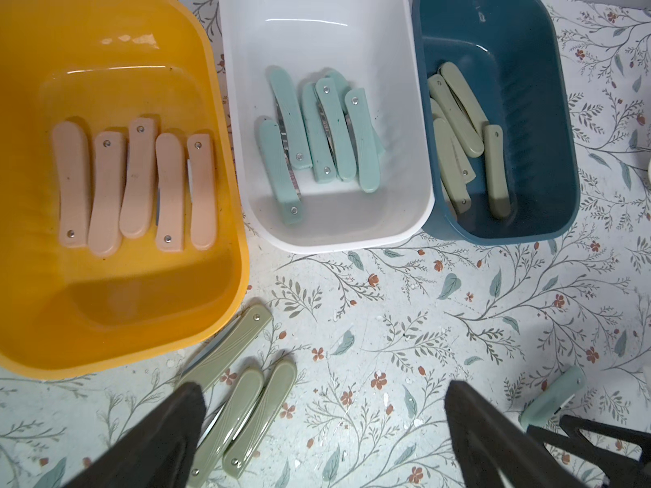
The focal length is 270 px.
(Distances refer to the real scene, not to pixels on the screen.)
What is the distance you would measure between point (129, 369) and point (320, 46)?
1.097 feet

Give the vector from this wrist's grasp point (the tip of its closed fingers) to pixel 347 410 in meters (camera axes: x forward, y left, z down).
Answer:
(0.168, -0.019, 0.100)

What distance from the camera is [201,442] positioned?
0.788 feet

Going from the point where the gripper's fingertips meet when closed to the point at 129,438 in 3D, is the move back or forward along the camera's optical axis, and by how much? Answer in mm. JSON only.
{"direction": "back", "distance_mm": 25}

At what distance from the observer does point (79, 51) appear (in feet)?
0.77

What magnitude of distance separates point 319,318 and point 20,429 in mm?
248

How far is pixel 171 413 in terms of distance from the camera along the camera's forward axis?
79 millimetres

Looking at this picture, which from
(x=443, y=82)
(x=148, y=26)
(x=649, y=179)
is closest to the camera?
(x=148, y=26)

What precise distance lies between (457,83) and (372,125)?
11.2cm

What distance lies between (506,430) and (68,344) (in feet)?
0.92

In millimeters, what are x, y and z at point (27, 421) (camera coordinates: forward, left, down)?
(221, 236, 132)

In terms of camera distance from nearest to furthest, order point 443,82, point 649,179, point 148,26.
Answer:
point 148,26
point 443,82
point 649,179

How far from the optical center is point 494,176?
0.981 feet

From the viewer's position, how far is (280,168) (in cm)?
25.7

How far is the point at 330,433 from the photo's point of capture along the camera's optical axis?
0.849ft

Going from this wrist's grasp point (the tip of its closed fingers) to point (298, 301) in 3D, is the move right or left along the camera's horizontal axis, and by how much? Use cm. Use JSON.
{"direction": "left", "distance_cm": 2.8}

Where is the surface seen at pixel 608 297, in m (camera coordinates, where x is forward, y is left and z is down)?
(0.327, -0.347, 0.061)

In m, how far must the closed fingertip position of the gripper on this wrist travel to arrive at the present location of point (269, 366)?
0.18

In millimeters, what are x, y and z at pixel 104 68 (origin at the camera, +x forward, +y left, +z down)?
(249, 198, -148)

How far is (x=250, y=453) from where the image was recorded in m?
0.24

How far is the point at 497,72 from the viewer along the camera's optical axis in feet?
1.05

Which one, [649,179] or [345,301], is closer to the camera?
[345,301]

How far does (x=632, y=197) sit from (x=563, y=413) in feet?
0.90

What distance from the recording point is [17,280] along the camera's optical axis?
204 mm

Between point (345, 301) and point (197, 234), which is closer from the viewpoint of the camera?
point (197, 234)

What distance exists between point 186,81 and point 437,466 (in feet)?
1.41

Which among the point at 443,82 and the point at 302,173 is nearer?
the point at 302,173
